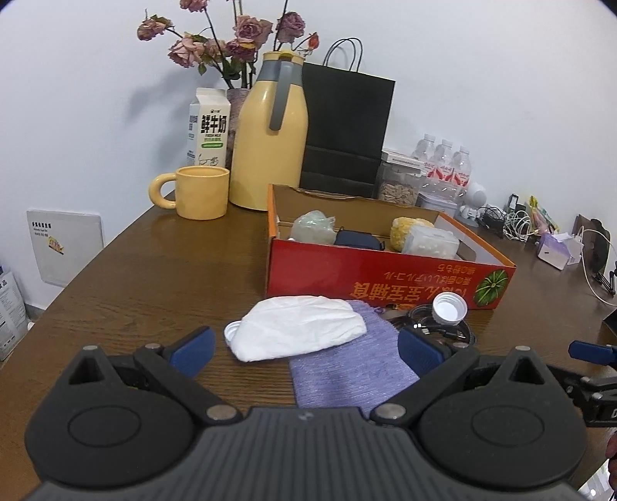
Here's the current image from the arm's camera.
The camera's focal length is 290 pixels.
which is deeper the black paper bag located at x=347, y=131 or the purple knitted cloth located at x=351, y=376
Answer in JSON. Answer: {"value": "black paper bag"}
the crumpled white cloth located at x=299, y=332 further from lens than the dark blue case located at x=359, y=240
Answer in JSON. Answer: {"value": false}
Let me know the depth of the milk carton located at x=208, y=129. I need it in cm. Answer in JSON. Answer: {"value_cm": 53.8}
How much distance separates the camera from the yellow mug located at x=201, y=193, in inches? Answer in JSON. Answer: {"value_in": 17.3}
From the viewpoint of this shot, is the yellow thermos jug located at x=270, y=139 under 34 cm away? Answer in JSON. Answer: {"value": false}
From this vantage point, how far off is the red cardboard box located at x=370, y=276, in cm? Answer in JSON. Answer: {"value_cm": 28.7}
